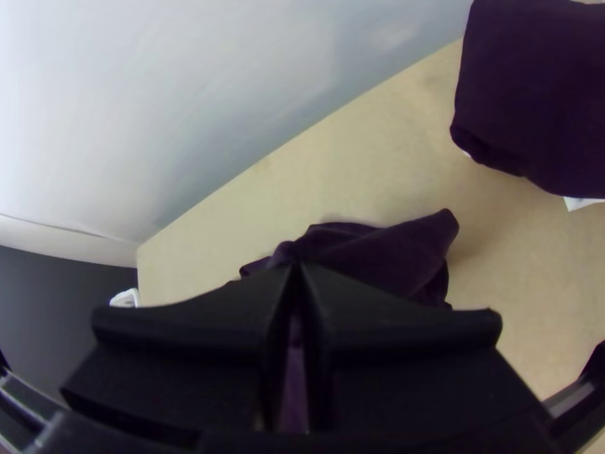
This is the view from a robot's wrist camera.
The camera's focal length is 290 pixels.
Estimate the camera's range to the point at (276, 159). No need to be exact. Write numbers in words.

forty-seven centimetres

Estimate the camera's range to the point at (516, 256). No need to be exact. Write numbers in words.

twenty-four centimetres

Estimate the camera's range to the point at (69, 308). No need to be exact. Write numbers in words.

one hundred twenty-one centimetres

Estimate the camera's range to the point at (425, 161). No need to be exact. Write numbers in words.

thirty-one centimetres

